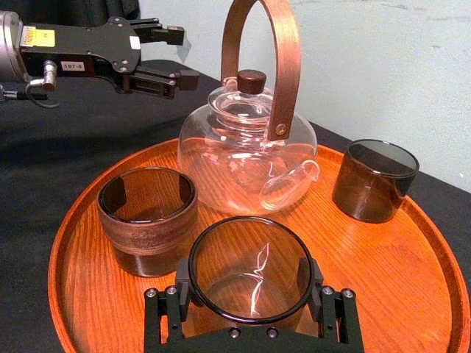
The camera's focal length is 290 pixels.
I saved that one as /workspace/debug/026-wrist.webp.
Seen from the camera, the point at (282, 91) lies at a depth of 213 millimetres.
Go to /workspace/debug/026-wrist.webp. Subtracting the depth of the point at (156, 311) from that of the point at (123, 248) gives 53 millimetres.
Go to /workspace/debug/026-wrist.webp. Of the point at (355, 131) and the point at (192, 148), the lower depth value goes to the point at (192, 148).
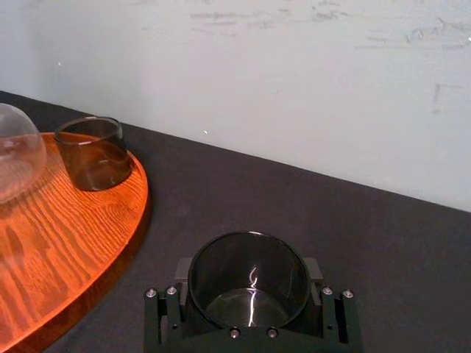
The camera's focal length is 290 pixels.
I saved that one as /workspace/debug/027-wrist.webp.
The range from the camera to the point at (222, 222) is 276 millimetres.
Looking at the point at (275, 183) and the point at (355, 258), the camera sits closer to the point at (355, 258).
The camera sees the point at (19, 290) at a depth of 211 millimetres.
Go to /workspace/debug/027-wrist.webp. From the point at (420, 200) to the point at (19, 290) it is 370 millimetres.
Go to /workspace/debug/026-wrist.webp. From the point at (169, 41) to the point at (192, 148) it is 148 millimetres.
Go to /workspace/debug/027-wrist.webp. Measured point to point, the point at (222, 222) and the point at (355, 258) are 121 millimetres apart.
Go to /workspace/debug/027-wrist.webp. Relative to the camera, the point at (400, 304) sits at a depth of 206 millimetres.
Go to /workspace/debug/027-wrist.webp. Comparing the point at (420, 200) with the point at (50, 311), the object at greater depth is the point at (420, 200).
